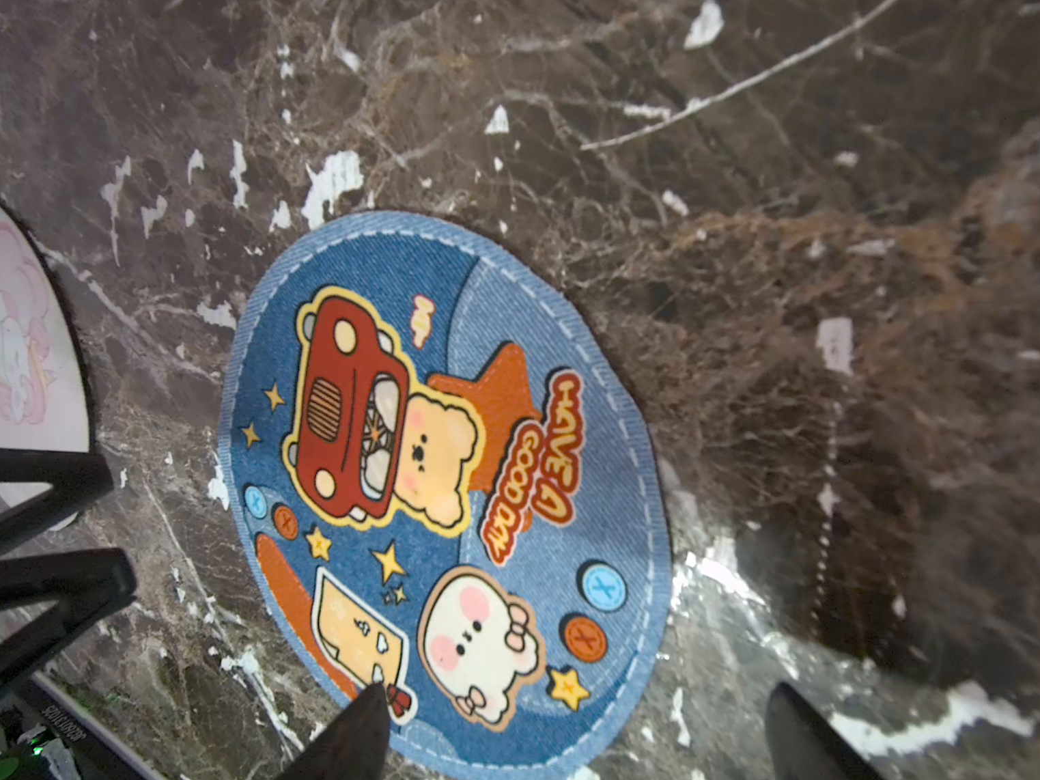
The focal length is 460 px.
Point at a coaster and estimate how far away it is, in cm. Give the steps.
Position in the image: (435, 447)
Edge pixels: (290, 248), (602, 748)
Span in pixels = sqrt((602 - 290)**2 + (748 - 248)**2) = 589 px
True span ~ 18.1 cm
Depth = focal length * true span / span in pixels = 460 * 18.1 / 589 = 14.1 cm
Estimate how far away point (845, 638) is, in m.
0.11
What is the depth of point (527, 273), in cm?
12.3
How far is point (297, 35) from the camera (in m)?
0.14
